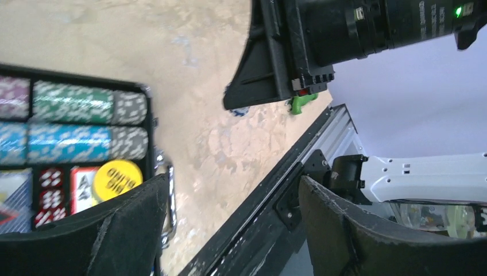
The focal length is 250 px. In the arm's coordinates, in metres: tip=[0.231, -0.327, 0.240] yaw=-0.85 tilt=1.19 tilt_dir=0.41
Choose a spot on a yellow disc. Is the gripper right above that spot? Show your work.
Yellow disc: pixel (119, 175)
Going straight down, the gripper lands at: (132, 191)
Gap right in the picture: about -0.027 m
Gap up in the picture: about 0.016 m
Picture right, in the arm's axes = (cos(yaw), sin(yaw)) = (cos(-0.85), sin(-0.85)) = (0.660, -0.751)
Picture up, in the arm's axes = (-sin(yaw), cos(yaw)) = (0.751, 0.660)
Move = gap right * picture right + gap up * picture up = -0.027 * (0.660, -0.751) + 0.016 * (0.751, 0.660) = (-0.006, 0.031) m
Goal = tip + move = (0.231, -0.327) + (-0.006, 0.031) = (0.225, -0.296) m
Distance to move = sqrt((-0.006)^2 + 0.031^2) = 0.032 m
Lined up (within 0.02 m)? 0.032 >= 0.02, so no
